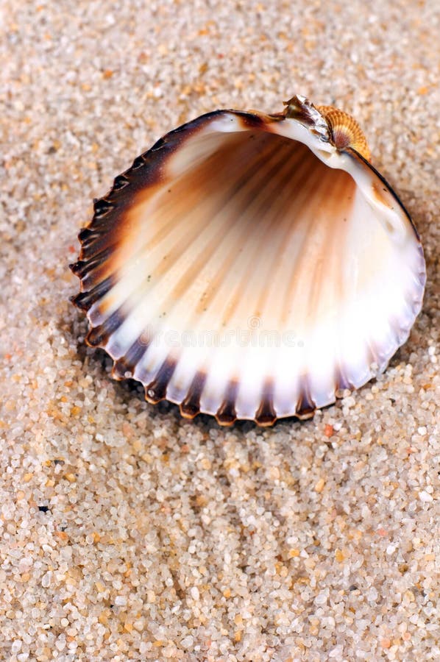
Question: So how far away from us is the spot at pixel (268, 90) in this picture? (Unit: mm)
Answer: Maybe 107 mm.

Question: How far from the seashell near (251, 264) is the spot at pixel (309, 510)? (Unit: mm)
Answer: They're about 23 mm apart.

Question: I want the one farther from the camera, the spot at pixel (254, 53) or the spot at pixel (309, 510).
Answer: The spot at pixel (254, 53) is the farther one.

